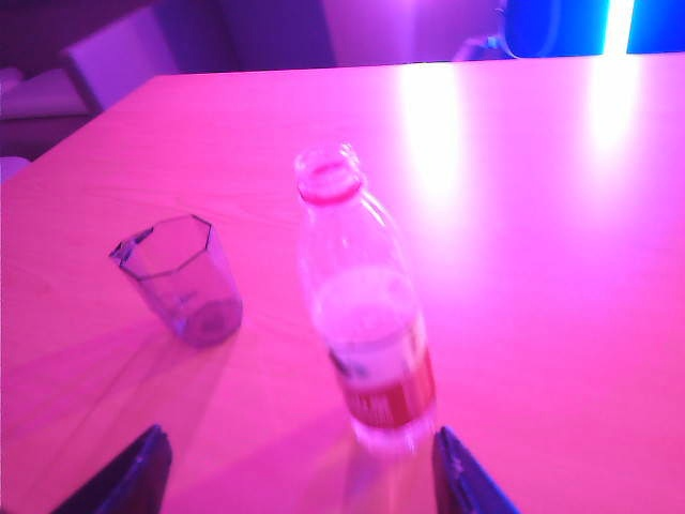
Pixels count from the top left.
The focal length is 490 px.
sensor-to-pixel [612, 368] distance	0.367 m
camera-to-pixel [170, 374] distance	0.448 m
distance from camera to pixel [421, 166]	0.628 m
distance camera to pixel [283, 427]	0.383 m
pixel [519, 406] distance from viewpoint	0.357 m
